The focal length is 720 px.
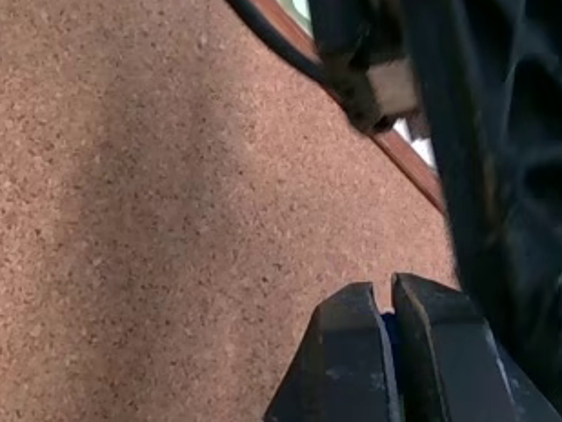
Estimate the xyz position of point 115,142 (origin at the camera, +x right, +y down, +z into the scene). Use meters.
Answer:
(-0.050, -0.021, 0.221)

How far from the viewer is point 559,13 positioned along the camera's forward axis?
0.307 ft

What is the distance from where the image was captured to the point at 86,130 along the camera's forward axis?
21.3 centimetres

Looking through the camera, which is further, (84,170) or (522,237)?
(84,170)

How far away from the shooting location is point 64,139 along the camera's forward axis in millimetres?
206

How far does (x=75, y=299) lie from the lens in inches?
7.39

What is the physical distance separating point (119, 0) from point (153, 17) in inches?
0.57

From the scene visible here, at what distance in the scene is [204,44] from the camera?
0.894 ft

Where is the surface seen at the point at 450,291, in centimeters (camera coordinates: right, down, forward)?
(2.0, 0.9, 8.3)

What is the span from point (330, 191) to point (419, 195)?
77 mm

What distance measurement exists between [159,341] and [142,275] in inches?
0.77

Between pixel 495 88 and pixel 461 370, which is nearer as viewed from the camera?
pixel 461 370

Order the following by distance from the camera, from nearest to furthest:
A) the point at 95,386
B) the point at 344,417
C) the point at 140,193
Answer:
the point at 344,417, the point at 95,386, the point at 140,193

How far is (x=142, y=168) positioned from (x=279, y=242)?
0.062m

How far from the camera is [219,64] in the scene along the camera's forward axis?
0.903 ft

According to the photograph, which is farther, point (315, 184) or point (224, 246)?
point (315, 184)

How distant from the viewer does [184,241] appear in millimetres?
227

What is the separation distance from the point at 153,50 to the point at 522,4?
0.176 meters

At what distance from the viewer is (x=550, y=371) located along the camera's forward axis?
8.2cm

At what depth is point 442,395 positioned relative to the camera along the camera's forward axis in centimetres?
6.9

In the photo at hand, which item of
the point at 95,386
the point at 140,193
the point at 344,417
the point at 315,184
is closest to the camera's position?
the point at 344,417

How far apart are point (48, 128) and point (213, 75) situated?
0.275 feet

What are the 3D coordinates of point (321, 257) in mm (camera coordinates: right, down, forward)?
(16, 18, 280)
